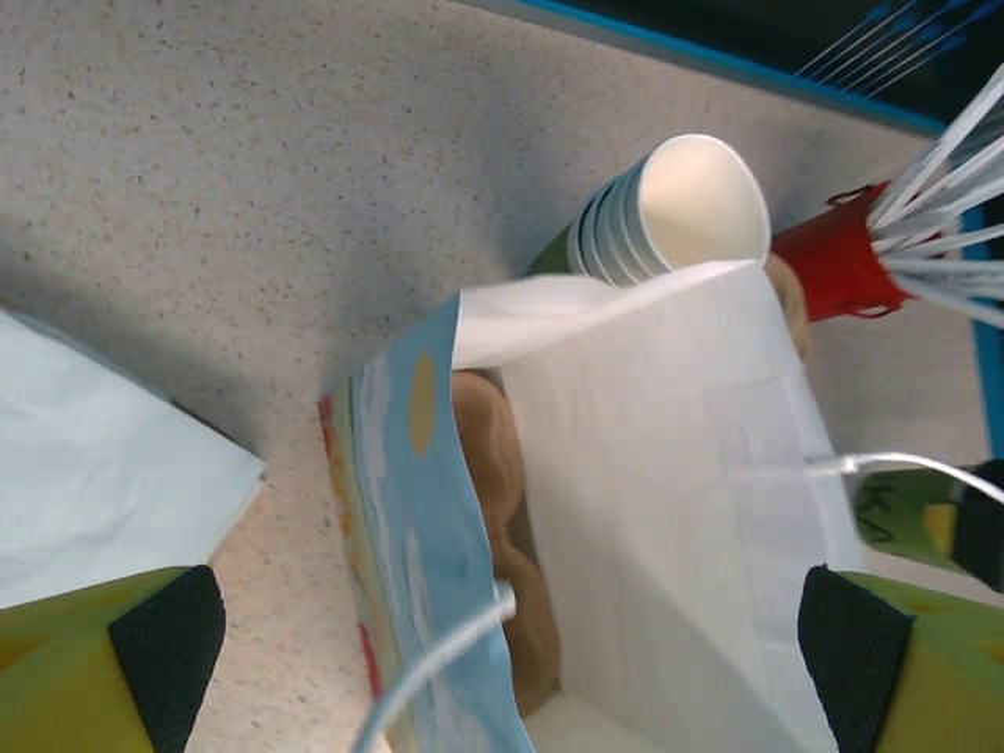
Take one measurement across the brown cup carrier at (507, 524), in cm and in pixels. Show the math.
Physical size ≈ 21.0 cm
Opposite edges: (475, 374), (545, 701)
Size in the image = √((545 - 475)² + (701 - 374)²) = 334 px
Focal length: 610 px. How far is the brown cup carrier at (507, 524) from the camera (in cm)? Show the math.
Distance from the camera = focal length × physical size / size in the image = 610 × 21.0 / 334 = 38.4 cm
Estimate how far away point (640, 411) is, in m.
0.283
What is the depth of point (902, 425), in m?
0.619
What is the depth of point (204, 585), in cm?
8.9
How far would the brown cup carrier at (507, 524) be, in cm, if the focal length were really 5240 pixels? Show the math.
Distance from the camera = focal length × physical size / size in the image = 5240 × 21.0 / 334 = 329.5 cm
